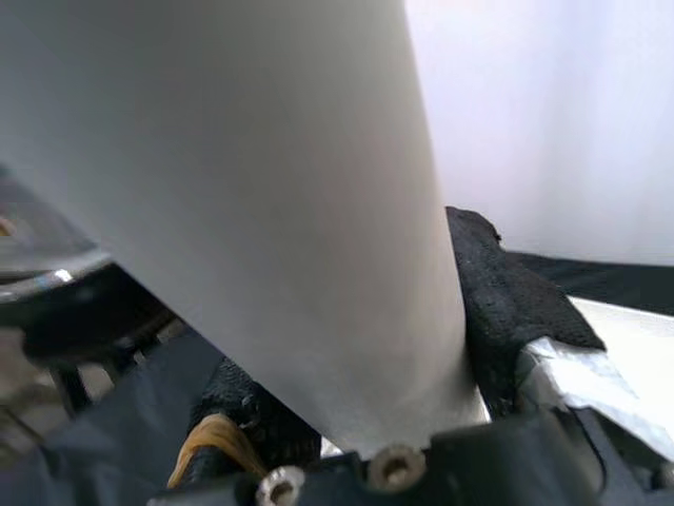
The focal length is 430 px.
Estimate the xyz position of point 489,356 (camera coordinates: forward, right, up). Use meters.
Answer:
(0.064, 0.023, -0.016)

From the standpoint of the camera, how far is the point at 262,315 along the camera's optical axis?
6.1cm

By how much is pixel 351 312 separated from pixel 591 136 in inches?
20.98

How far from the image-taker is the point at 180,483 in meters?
0.066

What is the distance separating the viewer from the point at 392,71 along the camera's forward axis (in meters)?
0.051

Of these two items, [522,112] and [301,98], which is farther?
[522,112]

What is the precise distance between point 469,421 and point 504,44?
51.5cm

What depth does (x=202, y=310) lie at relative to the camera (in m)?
0.061

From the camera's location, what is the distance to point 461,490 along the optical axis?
2.07 inches

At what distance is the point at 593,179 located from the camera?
50.6 cm

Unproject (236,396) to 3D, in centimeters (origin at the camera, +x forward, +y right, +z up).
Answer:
(6.7, -1.6, -2.3)

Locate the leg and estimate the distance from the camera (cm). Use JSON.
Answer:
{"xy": [275, 211], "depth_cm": 4.9}

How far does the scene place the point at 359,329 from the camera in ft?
0.216

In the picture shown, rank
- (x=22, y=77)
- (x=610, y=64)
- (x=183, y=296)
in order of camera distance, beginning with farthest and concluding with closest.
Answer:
(x=610, y=64) → (x=183, y=296) → (x=22, y=77)

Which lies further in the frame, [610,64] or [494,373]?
[610,64]

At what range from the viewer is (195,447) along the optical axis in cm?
6.4

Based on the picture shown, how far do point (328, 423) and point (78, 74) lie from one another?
2.25 inches

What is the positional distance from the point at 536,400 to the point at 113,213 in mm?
65
